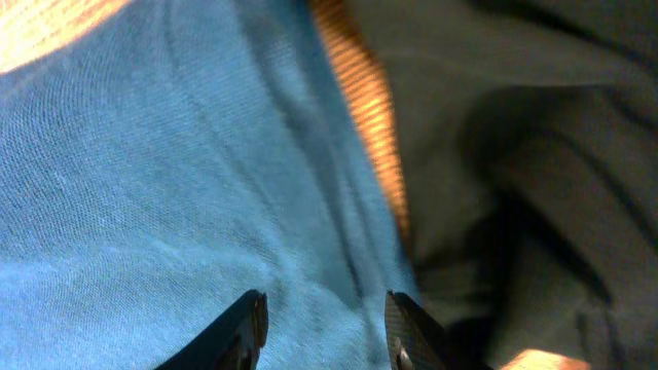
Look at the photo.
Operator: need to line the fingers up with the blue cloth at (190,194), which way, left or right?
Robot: left
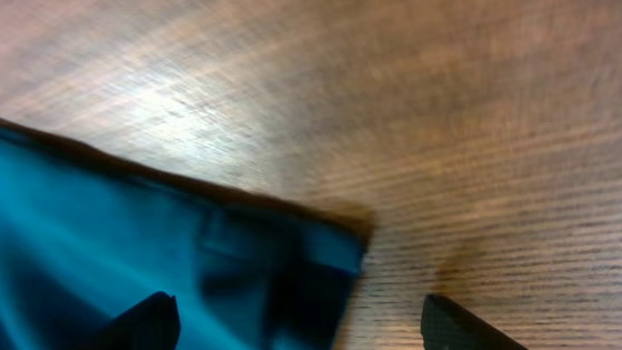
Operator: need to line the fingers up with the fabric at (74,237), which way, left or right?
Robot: left
